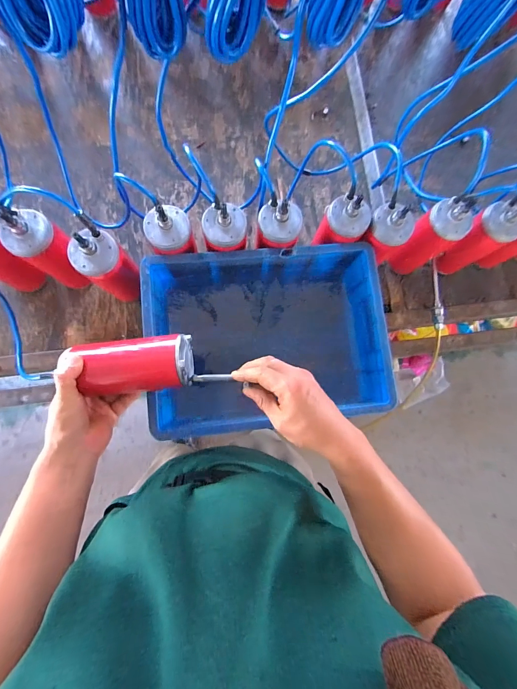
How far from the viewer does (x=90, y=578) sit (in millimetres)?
266

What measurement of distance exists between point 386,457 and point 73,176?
1.457 meters

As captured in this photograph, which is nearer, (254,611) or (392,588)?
(254,611)

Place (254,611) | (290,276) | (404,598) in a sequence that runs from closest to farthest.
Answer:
(254,611)
(404,598)
(290,276)

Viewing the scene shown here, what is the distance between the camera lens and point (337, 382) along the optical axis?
627 millimetres

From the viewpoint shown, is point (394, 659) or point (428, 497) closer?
point (394, 659)

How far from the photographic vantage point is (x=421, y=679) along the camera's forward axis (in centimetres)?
15.0

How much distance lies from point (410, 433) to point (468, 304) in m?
0.844

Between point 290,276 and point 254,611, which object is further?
point 290,276

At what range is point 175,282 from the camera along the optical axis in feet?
1.843

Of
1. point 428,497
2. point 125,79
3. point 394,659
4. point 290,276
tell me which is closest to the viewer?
point 394,659

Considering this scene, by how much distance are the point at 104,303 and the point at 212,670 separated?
1.955 ft

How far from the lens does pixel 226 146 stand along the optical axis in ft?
2.224

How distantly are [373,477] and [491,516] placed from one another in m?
1.558

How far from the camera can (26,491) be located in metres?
0.345

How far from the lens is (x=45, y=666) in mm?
180

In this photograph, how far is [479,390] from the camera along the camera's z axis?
4.853 feet

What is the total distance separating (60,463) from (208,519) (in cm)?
20.0

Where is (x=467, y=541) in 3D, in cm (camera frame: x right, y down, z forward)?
(96.4, 91.1, 137.5)

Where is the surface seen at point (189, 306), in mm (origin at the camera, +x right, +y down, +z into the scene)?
(-136, -76, 592)

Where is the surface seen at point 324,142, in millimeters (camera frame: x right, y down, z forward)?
(104, -320, 473)

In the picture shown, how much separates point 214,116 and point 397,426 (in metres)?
1.309

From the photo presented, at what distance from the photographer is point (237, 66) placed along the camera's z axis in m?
0.702
